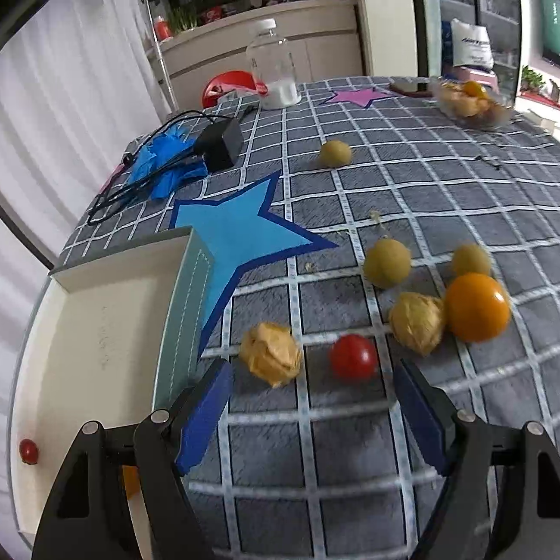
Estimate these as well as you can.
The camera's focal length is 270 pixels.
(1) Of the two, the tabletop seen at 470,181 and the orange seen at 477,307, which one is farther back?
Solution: the tabletop
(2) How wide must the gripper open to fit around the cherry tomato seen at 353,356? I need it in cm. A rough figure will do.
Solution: Best guess: 2 cm.
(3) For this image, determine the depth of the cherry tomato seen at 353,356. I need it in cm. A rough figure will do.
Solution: Roughly 11 cm.
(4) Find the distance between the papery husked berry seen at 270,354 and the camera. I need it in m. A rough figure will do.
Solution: The papery husked berry seen at 270,354 sits about 0.11 m away.
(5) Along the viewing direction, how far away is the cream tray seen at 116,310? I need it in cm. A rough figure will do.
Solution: It's about 17 cm away.
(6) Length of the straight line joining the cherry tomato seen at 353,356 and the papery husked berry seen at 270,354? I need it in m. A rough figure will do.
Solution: My estimate is 0.04 m.
